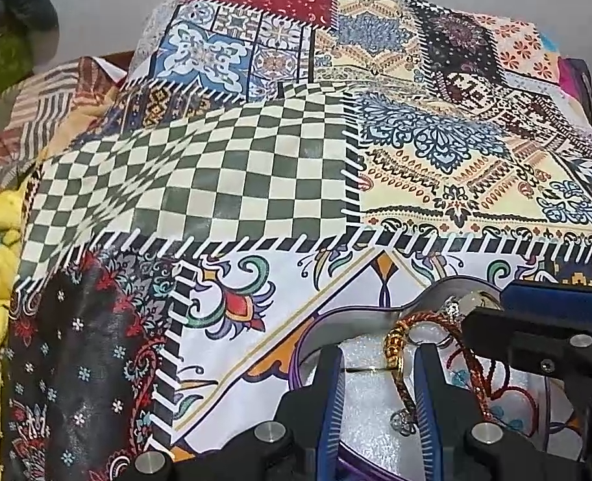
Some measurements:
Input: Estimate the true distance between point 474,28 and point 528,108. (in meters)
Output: 0.203 meters
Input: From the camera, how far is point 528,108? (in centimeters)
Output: 51.0 centimeters
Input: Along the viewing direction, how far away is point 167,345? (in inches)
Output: 6.7 inches
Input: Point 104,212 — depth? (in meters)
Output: 0.226 meters
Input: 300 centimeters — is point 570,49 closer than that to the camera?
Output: yes
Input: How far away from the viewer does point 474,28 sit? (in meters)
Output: 0.593 meters
